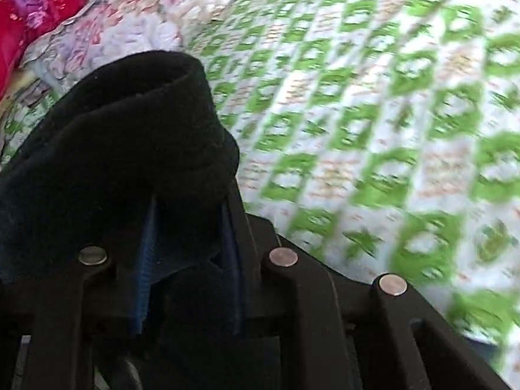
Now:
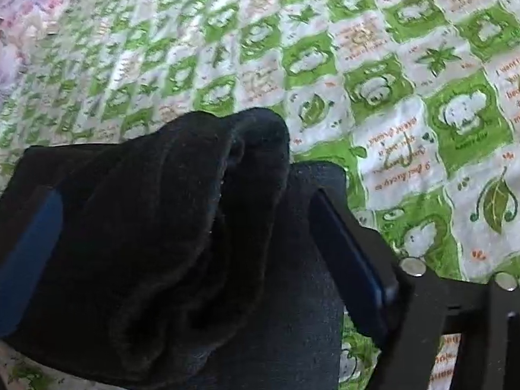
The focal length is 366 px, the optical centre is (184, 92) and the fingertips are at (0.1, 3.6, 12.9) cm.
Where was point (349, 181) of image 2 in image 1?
[495, 348]
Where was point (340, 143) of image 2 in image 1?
[505, 301]
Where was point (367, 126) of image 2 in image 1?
out of view
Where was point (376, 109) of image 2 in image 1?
out of view
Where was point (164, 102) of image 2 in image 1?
[330, 156]
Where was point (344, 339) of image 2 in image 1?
out of view
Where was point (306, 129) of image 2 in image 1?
[477, 266]
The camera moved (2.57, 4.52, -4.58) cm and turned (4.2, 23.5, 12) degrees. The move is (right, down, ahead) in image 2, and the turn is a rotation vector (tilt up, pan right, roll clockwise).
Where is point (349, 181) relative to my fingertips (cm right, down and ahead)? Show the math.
Same point in image 1: (495, 348)
Lens distortion: too large to triangulate
Depth by eye ≈ 16.7 cm
Right of the camera ≈ 8.3 cm
Down from the camera ≈ 4.5 cm
From the fingertips = (right, down, depth) - fingertips = (8.3, 4.5, 16.7) - (0.1, 3.6, 12.9) = (8.2, 0.9, 3.8) cm
Between the fingers? no
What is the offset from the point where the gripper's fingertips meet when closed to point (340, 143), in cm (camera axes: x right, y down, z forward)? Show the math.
Same point in image 1: (505, 301)
Lens distortion: too large to triangulate
Depth by eye ≈ 18.2 cm
Right of the camera ≈ 8.3 cm
Down from the camera ≈ 2.7 cm
From the fingertips = (right, down, depth) - fingertips = (8.3, 2.7, 18.2) - (0.1, 3.6, 12.9) = (8.2, -0.9, 5.3) cm
Between the fingers? no
